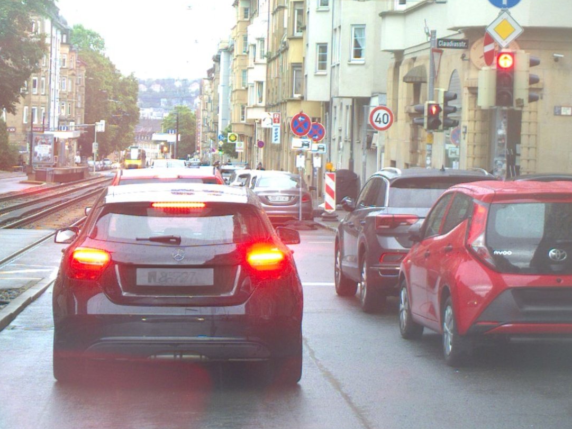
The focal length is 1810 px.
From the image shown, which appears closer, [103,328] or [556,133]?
[103,328]

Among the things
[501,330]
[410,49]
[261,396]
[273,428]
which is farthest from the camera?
[410,49]

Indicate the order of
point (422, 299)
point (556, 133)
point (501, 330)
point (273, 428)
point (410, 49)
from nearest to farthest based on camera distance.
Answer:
point (273, 428)
point (501, 330)
point (422, 299)
point (556, 133)
point (410, 49)

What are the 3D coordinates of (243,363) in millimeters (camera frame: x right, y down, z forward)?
(-302, 1041, 12784)

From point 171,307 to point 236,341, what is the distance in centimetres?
50

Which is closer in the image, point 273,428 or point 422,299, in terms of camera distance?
point 273,428

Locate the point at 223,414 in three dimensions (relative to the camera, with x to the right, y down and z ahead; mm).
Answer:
(-426, 1352, 12313)

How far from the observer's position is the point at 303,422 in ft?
37.1

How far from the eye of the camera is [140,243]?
1240cm

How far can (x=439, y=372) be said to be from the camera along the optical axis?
1431cm

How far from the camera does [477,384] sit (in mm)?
13934

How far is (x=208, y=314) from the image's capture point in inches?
485

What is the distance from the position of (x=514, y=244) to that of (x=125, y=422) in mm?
4244

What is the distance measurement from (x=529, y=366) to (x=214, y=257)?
3.40 m

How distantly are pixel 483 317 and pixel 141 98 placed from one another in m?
3.41

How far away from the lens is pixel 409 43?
53.5 meters

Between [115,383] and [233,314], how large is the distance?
3.19 feet

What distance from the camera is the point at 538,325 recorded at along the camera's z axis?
14071 mm

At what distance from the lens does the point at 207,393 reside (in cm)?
1245

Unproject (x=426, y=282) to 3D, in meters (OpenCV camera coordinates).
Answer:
(1.25, 0.60, 16.26)

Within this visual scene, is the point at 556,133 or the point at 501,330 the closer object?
the point at 501,330

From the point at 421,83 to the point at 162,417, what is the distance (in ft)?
135

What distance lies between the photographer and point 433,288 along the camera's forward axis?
15.6 meters
